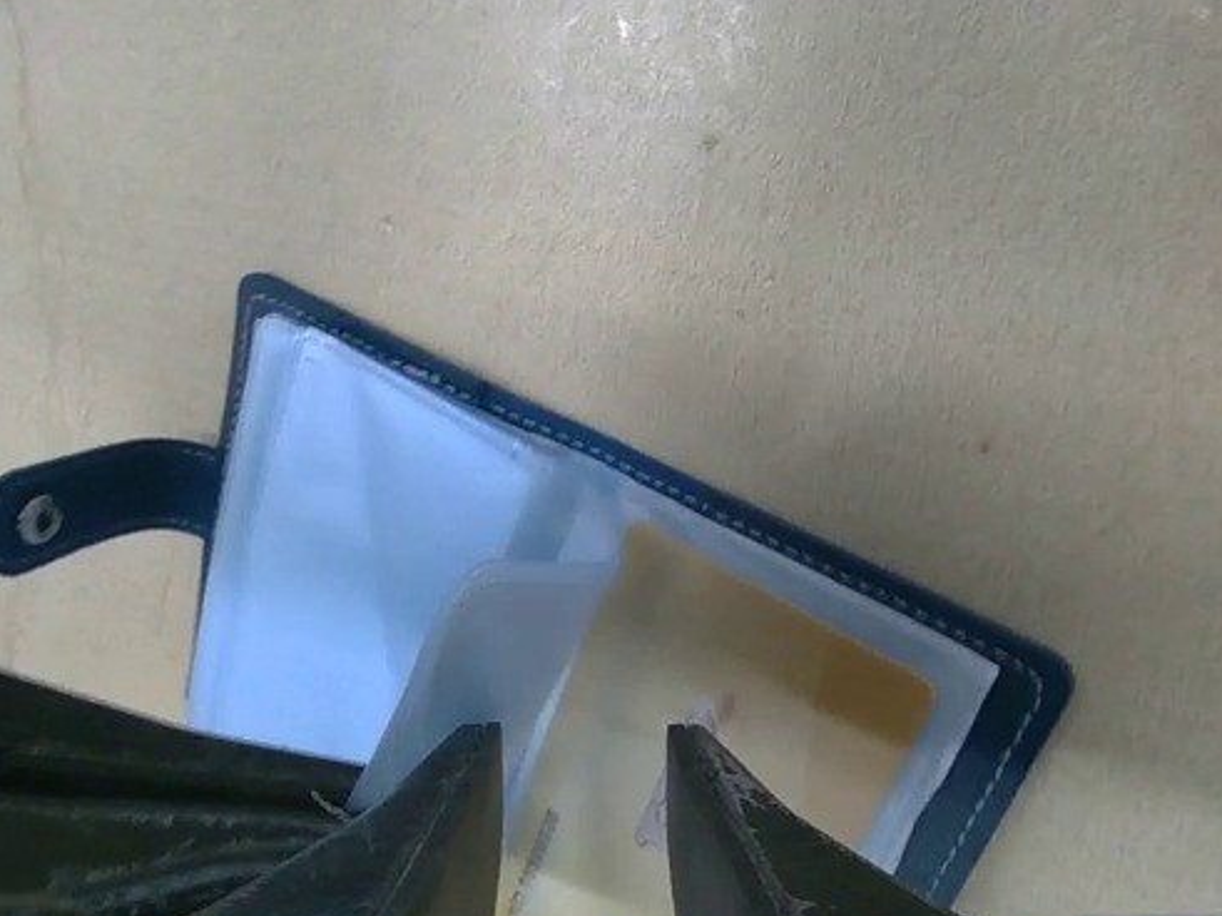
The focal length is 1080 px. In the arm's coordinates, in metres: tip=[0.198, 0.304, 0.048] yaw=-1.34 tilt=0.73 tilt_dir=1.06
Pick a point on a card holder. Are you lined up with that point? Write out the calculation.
Card holder: pixel (737, 618)
Going straight down, the gripper lands at: (710, 655)
Offset right in the picture ≈ 0.005 m
Offset up in the picture ≈ 0.007 m
Picture right, in the arm's axes = (cos(yaw), sin(yaw)) = (cos(-1.34), sin(-1.34)) = (0.229, -0.973)
Picture up, in the arm's axes = (-sin(yaw), cos(yaw)) = (0.973, 0.229)
Move = offset right × picture right + offset up × picture up = 0.005 × (0.229, -0.973) + 0.007 × (0.973, 0.229) = (0.008, -0.003) m
New position = tip + move = (0.198, 0.304) + (0.008, -0.003) = (0.206, 0.301) m
Distance to move = √(0.008² + (-0.003)²) = 0.009 m
Lined up (within 0.02 m)? 0.009 < 0.02, so yes
